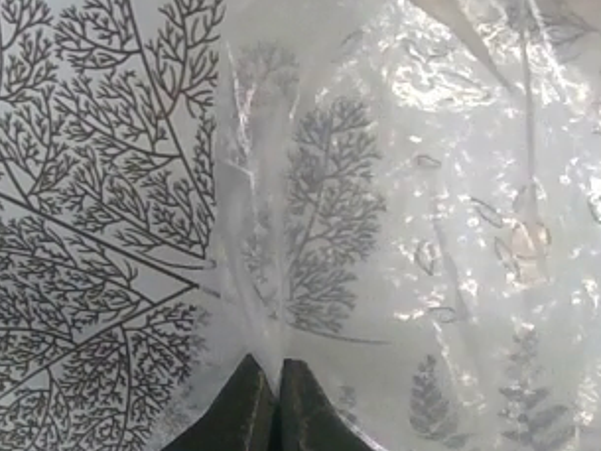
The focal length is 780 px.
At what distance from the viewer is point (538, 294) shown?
5.85 inches

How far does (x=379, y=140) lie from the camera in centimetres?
14.2

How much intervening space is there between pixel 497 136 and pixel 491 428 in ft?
0.20

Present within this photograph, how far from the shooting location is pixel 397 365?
15.4 cm

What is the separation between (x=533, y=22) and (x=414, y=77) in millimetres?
22

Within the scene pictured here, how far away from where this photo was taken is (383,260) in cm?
14.8

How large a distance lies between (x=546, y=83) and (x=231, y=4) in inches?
2.24

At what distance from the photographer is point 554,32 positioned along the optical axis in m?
0.14

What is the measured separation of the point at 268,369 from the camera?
13.3 cm

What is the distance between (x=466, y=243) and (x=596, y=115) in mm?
32

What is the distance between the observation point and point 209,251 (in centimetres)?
15.0

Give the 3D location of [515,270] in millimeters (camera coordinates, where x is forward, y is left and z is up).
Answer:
(148, -41, -9)

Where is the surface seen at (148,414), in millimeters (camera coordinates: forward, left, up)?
(161, 32, -40)

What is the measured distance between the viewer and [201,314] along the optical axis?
0.15 meters

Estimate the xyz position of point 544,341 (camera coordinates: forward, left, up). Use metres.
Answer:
(0.151, -0.048, -0.023)

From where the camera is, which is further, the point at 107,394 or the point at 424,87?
the point at 107,394

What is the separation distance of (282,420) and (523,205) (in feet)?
0.21

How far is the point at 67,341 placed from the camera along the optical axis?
157 mm

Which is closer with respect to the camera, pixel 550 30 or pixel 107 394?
pixel 550 30

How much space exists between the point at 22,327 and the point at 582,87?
117 mm
